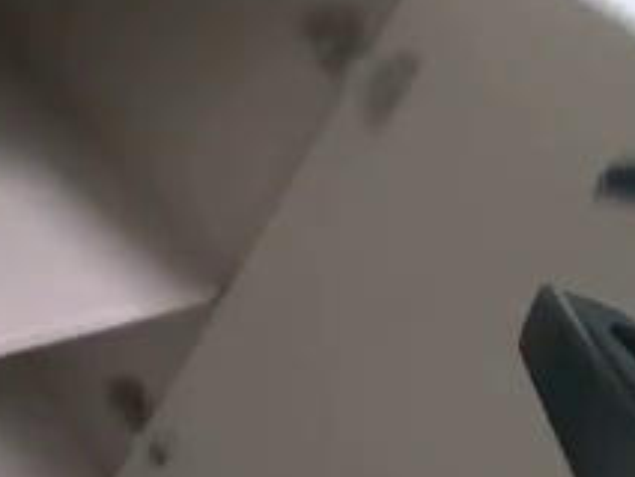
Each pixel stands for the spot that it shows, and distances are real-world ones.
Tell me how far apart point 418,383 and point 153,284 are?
0.225 meters

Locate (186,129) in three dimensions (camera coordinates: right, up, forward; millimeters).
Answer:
(-112, 91, 831)

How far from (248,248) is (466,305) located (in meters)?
0.187

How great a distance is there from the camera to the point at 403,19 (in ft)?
2.293

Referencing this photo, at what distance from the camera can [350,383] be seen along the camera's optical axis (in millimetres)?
769

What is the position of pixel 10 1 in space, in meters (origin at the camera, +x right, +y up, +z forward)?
(-0.299, 0.233, 0.944)

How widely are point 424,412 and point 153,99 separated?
1.145 feet

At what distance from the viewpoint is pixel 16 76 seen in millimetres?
927

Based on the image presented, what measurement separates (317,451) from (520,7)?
36.3 centimetres

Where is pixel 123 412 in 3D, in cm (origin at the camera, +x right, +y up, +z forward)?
(-18.5, -16.6, 91.5)

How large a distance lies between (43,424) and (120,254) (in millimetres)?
264

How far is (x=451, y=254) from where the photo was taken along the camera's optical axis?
2.316ft

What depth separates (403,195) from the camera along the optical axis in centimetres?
71.6

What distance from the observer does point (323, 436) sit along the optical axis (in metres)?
0.794

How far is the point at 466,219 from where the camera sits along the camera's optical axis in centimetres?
69.5

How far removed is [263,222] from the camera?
0.792 m

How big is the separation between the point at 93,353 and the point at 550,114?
49.0 centimetres

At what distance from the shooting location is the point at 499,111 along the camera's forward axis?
673 millimetres
